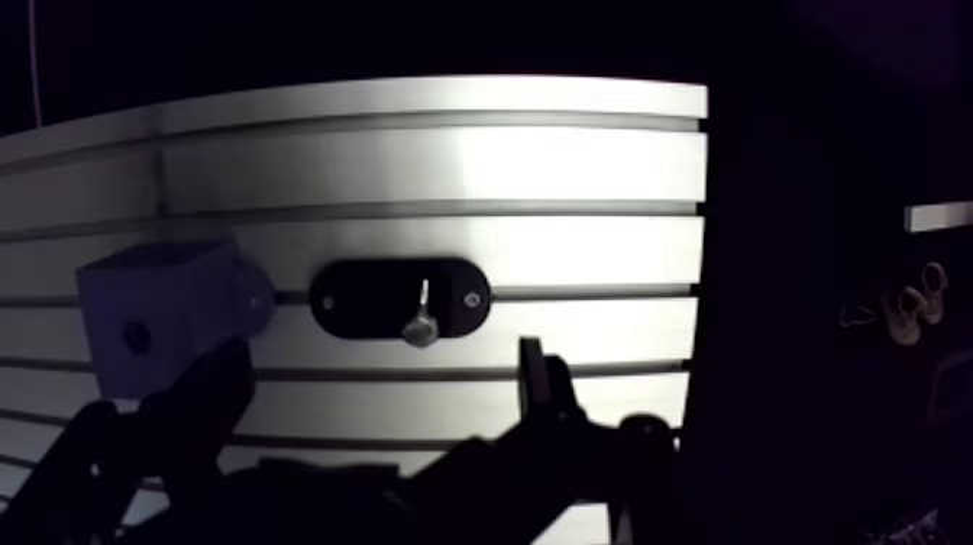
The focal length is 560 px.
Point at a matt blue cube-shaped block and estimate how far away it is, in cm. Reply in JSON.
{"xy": [159, 297], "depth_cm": 24.2}
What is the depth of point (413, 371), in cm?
33.6
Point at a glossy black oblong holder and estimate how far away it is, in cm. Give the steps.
Position in the image: (367, 290)
Opposite edges: (309, 298), (490, 298)
Size in the image = 490 - 309 = 181 px
Real size: about 10.3 cm
Depth = focal length * real size / size in the image = 560 * 10.3 / 181 = 31.9 cm
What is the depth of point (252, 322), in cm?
30.9
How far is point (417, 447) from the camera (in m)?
0.35
